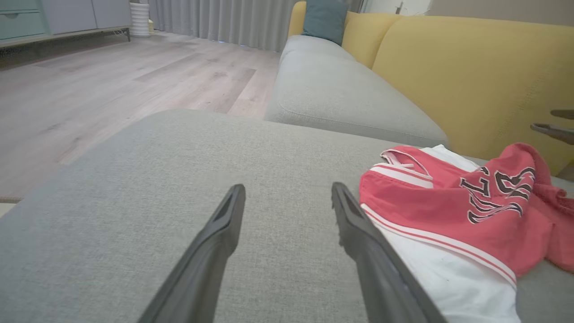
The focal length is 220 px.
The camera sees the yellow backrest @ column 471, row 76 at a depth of 65.8 cm.
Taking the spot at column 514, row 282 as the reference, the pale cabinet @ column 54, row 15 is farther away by 130.3 cm.
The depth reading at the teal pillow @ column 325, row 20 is 230.4 cm.
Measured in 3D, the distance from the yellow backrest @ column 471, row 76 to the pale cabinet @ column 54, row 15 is 258.9 cm.
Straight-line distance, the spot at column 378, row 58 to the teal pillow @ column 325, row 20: 130.0 cm.
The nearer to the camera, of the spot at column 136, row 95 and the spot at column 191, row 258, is the spot at column 191, row 258.
